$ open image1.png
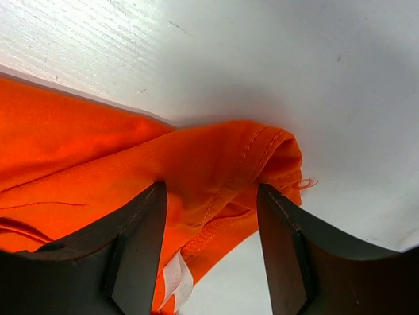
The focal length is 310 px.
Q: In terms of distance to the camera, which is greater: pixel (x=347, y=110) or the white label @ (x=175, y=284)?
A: white label @ (x=175, y=284)
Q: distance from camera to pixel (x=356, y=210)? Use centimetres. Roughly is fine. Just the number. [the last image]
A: 18
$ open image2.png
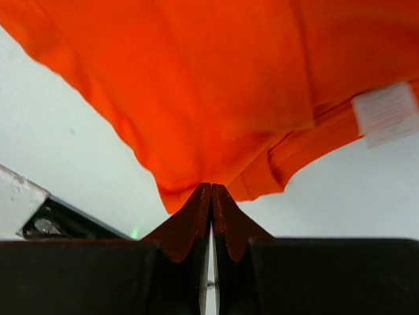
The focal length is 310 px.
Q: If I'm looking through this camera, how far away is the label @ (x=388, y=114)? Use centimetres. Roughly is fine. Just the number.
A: 15
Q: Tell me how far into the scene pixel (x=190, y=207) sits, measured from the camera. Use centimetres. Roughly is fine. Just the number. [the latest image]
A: 11
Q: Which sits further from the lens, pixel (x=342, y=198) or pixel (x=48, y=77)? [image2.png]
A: pixel (x=342, y=198)
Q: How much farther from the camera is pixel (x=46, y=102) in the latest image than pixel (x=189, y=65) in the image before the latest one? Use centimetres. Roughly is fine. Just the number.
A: 8
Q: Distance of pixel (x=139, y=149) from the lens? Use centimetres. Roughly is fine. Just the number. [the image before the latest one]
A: 15
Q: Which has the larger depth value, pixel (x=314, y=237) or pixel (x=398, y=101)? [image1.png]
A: pixel (x=398, y=101)
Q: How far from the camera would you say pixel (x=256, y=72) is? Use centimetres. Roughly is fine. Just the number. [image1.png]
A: 13
